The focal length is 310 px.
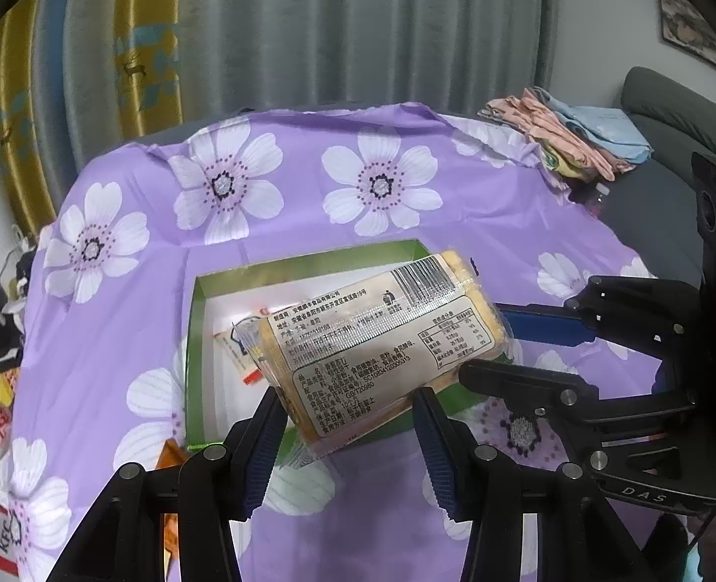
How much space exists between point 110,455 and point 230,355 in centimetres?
17.7

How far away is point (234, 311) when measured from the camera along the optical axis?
0.350 metres

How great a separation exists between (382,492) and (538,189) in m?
0.727

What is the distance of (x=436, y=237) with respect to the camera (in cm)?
50.8

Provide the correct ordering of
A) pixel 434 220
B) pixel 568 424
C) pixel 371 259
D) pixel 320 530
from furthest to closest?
pixel 434 220 → pixel 371 259 → pixel 320 530 → pixel 568 424

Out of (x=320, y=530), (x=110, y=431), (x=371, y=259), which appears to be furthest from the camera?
(x=371, y=259)

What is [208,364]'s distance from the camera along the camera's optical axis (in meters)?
0.283

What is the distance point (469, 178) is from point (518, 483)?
0.620 meters

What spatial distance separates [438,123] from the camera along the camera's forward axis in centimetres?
54.6

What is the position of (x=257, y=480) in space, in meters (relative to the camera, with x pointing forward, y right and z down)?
(0.071, -0.028, 0.053)

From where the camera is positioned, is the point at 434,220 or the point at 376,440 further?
the point at 434,220

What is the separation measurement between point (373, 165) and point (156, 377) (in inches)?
20.14

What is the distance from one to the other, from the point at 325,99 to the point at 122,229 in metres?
0.730

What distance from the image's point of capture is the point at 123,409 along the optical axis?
0.238 metres

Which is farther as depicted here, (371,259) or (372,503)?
(371,259)

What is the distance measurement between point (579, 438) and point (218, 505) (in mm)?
108

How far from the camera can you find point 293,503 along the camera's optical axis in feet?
0.656

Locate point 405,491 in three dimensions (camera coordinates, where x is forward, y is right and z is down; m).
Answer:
(0.212, 0.041, 0.164)

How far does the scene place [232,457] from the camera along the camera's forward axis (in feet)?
0.228

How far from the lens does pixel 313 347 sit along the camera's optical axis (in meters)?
0.110

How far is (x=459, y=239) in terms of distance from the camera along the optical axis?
510mm

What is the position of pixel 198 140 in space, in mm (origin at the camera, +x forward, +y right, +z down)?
(440, -276, -271)
